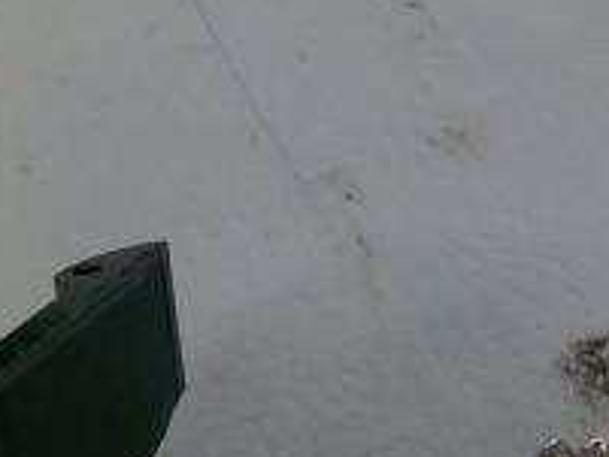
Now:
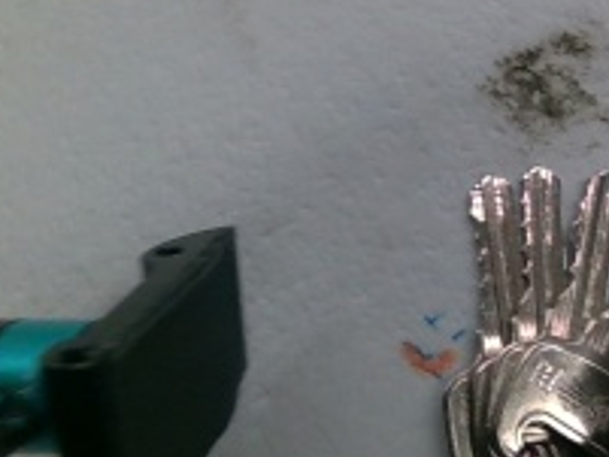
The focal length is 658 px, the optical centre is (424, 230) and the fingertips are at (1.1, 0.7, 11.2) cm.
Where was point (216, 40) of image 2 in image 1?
[351, 289]
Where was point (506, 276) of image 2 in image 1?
out of view
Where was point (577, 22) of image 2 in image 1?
out of view
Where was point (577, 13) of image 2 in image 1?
out of view
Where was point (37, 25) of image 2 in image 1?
[215, 254]
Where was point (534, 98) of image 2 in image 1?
[598, 379]
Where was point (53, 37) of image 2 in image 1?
[224, 265]
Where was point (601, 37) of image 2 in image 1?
out of view
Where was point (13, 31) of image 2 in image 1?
[195, 255]
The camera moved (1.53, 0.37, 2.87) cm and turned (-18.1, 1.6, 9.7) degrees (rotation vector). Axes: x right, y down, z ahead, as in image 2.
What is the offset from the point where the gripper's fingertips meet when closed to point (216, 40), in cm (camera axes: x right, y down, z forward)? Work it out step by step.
In image 1: (351, 289)
Lens distortion: small
With the camera's turn undone = (351, 289) rotated by (18.1, -1.6, -9.7) degrees = (324, 93)
Disparity in x = 324 - 216 = 108 px
Pixels from centre = 324 - 424 = -100 px
Depth = (focal length · move right - pixels from centre · move ahead) / disparity = (658 · 1.53 - (-100) · 2.87) / 108 = (1006.74 - (-287)) / 108 = 1293.74 / 108 = 12.0 cm
Right of the camera = (x - centre x) · depth / focal length = (216 - 424) · 12.0 / 658 = -3.8 cm
Down from the camera = (y - centre y) · depth / focal length = (40 - 230) · 12.0 / 658 = -3.5 cm
Offset = (right, down, depth) - fingertips = (-3.8, -3.5, 12.0) - (1.1, 0.7, 11.2) = (-4.9, -4.2, 0.8) cm
Would closing now pinch that exact spot? no
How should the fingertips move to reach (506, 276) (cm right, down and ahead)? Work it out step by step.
In image 1: out of view, so can't triangulate
Depth by eye ≈ 10.9 cm
Right of the camera = (x - centre x) · depth / focal length = (506 - 424) · 10.9 / 658 = 1.4 cm
Down from the camera = (y - centre y) · depth / focal length = (276 - 230) · 10.9 / 658 = 0.8 cm
Offset = (right, down, depth) - fingertips = (1.4, 0.8, 10.9) - (1.1, 0.7, 11.2) = (0.3, 0.1, -0.3) cm
Would closing now pinch that exact spot? yes
